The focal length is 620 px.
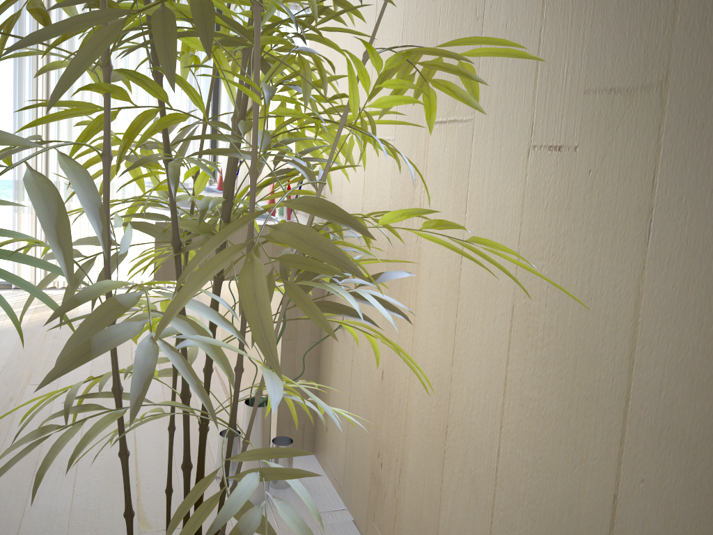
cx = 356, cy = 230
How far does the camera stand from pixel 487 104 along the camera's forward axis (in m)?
1.13

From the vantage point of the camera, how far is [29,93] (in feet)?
12.6

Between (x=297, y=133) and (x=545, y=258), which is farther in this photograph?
(x=545, y=258)

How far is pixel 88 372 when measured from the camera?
2673 mm

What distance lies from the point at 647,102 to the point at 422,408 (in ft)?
2.69

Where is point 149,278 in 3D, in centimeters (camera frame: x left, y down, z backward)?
(143, 33, -426)

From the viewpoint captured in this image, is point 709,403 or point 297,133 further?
point 297,133

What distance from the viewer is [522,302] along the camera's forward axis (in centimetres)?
102

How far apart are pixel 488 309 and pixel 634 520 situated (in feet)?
1.36

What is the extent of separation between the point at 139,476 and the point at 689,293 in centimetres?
168

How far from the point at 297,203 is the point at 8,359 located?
2.75m

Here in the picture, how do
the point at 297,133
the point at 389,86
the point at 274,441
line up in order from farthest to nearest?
the point at 274,441 → the point at 297,133 → the point at 389,86

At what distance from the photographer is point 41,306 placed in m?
3.68

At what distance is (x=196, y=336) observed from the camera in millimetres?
552

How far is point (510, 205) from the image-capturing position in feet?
3.48

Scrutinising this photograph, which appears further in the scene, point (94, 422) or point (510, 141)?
point (94, 422)

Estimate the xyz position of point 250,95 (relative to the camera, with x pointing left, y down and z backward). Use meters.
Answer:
(0.10, -0.13, -0.59)

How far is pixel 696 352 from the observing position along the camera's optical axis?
713 mm

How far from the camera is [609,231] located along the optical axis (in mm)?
844

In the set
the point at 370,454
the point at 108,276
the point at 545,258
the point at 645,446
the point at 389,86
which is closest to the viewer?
the point at 389,86

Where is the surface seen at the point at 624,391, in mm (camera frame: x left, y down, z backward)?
(-353, 211, -811)

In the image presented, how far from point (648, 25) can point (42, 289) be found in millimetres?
820

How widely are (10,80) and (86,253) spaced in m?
10.7
